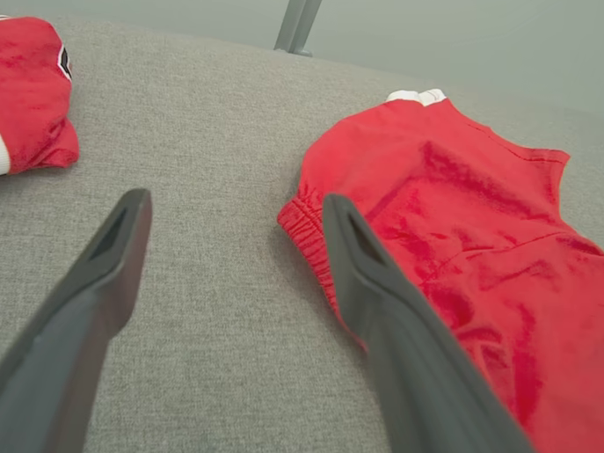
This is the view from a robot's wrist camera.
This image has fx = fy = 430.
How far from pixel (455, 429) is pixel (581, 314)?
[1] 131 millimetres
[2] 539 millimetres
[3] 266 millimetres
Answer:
[3]
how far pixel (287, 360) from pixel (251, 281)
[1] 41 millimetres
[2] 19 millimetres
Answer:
[1]
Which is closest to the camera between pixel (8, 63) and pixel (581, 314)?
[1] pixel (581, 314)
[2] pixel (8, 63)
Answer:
[2]
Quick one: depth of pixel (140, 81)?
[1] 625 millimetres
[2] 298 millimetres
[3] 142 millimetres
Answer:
[2]
